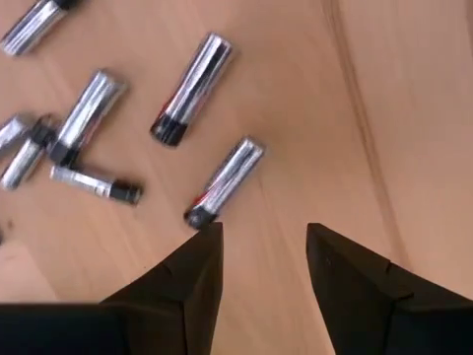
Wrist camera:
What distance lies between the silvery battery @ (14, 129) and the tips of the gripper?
About 13.1 centimetres straight-line.
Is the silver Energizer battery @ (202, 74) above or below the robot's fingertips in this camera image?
In the camera image, the silver Energizer battery @ (202, 74) is above the robot's fingertips.
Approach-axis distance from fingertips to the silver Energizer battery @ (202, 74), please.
About 3.8 centimetres along the axis.
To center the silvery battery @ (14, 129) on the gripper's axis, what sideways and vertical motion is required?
Shift 11.8 centimetres left and 2.7 centimetres up.
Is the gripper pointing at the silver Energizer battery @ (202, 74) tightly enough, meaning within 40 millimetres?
no
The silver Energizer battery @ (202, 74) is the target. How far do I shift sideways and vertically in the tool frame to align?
You'd move 2.7 centimetres left and 5.2 centimetres up.
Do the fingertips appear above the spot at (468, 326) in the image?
Yes.
